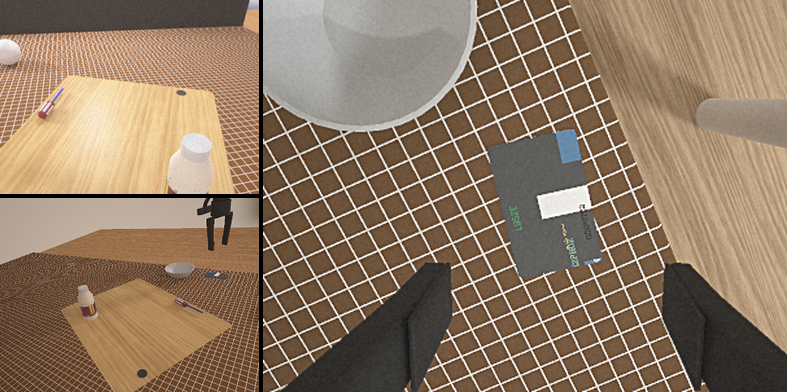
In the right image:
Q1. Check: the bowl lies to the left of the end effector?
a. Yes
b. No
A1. a. Yes

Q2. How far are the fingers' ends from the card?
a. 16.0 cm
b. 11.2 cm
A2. b. 11.2 cm

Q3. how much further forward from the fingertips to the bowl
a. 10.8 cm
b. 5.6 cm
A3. a. 10.8 cm

